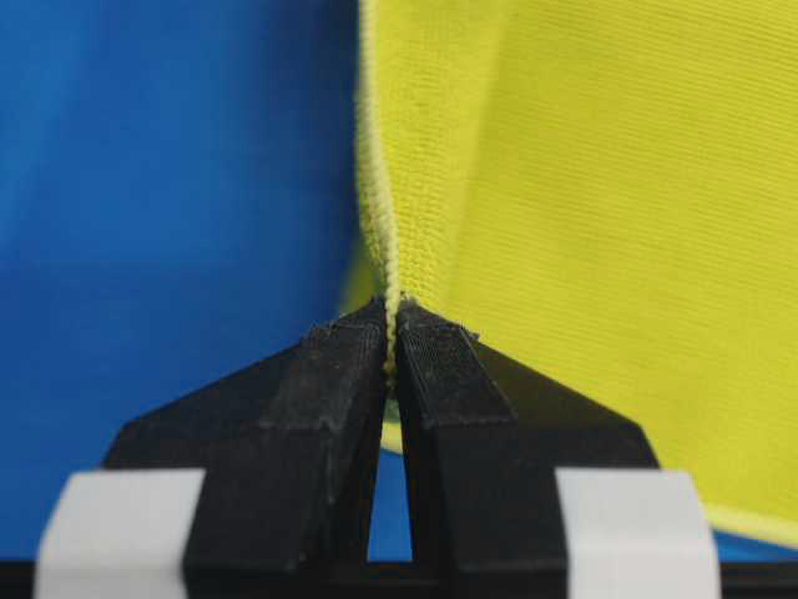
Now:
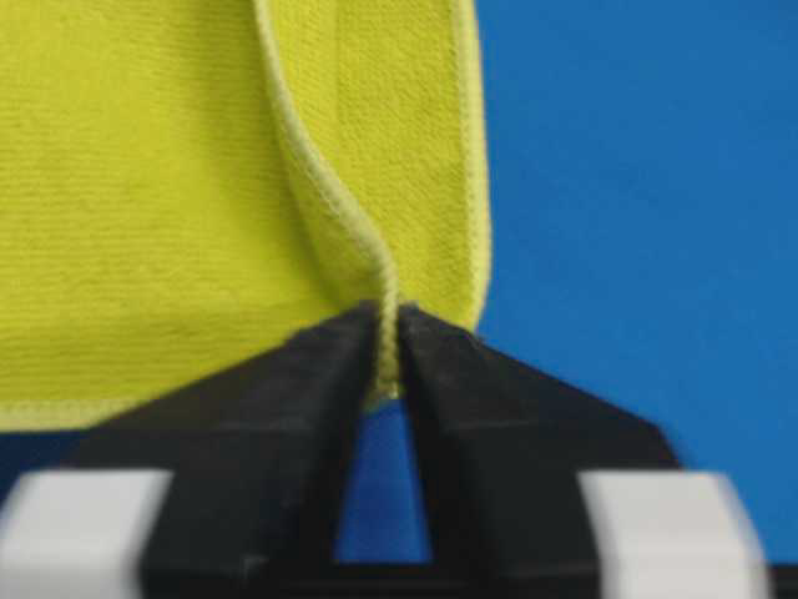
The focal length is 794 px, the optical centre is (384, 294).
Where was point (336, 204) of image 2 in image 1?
moved
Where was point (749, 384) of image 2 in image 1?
out of view
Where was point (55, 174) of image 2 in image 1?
[777, 334]
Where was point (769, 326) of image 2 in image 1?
out of view
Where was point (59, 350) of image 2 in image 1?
[785, 485]
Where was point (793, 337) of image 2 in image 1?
out of view
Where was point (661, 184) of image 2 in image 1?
out of view
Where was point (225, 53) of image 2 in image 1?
out of view
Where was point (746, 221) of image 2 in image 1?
out of view
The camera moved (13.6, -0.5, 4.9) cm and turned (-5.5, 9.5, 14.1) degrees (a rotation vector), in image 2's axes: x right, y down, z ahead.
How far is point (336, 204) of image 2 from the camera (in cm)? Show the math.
Match in image 1: it moved, so can't triangulate
Depth by eye ≈ 17.6 cm
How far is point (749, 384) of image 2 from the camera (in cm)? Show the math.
Match in image 1: out of view, so can't triangulate
Depth by eye ≈ 20.0 cm
